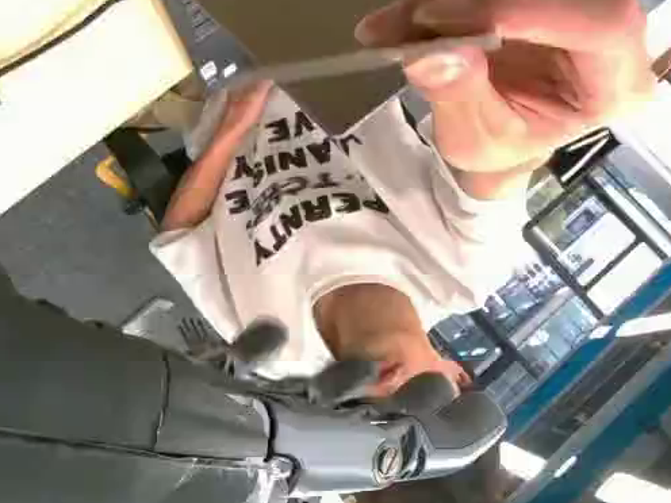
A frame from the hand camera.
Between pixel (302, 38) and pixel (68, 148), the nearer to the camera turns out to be pixel (302, 38).
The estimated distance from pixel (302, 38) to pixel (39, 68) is 264 mm.
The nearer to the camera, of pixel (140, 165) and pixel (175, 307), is pixel (140, 165).
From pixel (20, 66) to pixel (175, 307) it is 3246 mm.
